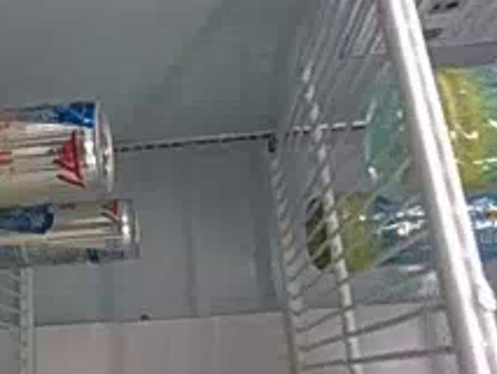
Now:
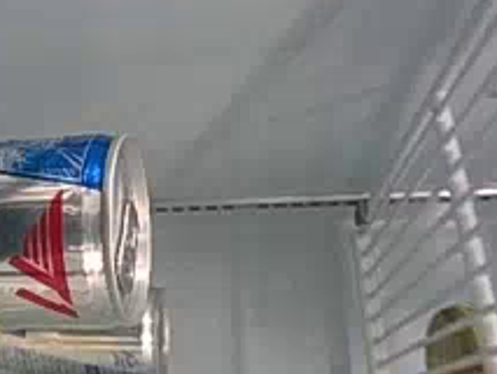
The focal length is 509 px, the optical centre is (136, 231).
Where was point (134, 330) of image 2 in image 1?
[117, 224]
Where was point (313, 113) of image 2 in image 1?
[230, 72]
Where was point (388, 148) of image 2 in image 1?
[284, 94]
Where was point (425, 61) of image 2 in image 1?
[297, 36]
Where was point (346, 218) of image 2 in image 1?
[263, 147]
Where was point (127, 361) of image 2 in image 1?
[114, 244]
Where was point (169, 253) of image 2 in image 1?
[133, 183]
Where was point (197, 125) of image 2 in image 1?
[150, 83]
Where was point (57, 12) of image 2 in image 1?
[54, 14]
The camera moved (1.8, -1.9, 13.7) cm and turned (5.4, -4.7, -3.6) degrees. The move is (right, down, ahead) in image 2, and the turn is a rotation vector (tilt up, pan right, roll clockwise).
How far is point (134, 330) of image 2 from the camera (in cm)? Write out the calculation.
Same point in image 1: (117, 224)
Lens distortion: small
Corrected for the turn = (117, 224) rotated by (-5.4, 4.7, 3.6) degrees = (158, 272)
Parallax in y = 272 - 330 = -58 px
Pixels from centre = 272 - 231 = 41 px
Depth = (focal length * move down - pixels from centre * move ahead) / parallax = (509 * (-1.9) - 41 * 13.7) / (-58) = (-967.1 - 561.7) / (-58) = -1528.8 / (-58) = 26.4 cm
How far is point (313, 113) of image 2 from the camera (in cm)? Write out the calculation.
Same point in image 1: (230, 72)
Lens distortion: small
Corrected for the turn = (230, 72) rotated by (-5.4, 4.7, 3.6) degrees = (279, 128)
Parallax in x = 279 - 313 = -34 px
Pixels from centre = 279 - 136 = 143 px
Depth = (focal length * move right - pixels from centre * move ahead) / parallax = (509 * 1.8 - 143 * 13.7) / (-34) = (916.2 - 1959.1) / (-34) = -1042.9 / (-34) = 30.7 cm
